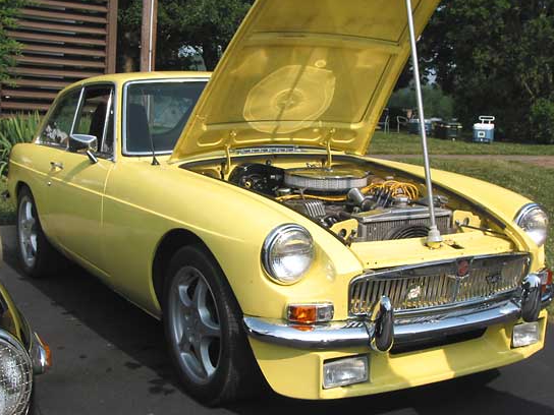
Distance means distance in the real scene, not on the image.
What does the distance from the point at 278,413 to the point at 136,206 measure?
128 centimetres

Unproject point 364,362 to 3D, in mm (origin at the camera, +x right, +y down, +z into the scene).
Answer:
(365, 651, 3005)

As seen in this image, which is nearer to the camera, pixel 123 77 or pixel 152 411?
pixel 152 411

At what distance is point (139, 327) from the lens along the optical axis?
4459 millimetres

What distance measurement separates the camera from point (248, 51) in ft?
12.6

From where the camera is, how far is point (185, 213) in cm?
339

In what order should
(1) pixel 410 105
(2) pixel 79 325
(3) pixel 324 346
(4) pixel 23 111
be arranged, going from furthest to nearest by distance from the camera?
(1) pixel 410 105
(4) pixel 23 111
(2) pixel 79 325
(3) pixel 324 346

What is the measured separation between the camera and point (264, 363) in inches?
118

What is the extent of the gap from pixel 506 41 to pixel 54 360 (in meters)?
21.9

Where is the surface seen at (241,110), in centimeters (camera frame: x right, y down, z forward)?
(-21, -58, 425)

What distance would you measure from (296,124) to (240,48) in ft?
3.26

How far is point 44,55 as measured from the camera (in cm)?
1152

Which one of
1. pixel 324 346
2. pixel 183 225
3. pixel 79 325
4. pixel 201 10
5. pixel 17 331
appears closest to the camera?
pixel 17 331

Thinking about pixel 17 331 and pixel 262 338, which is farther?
pixel 262 338

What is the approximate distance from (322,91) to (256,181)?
0.75 meters

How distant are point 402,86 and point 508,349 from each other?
34.9 metres

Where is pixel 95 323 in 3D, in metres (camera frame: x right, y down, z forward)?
(-1.15, 0.74, 4.52)

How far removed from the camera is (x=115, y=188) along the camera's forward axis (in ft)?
13.1

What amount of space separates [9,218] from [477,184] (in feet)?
14.8

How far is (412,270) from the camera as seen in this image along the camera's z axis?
307 centimetres

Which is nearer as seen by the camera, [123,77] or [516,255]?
[516,255]

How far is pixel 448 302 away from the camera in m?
3.24

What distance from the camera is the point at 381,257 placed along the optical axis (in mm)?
3074
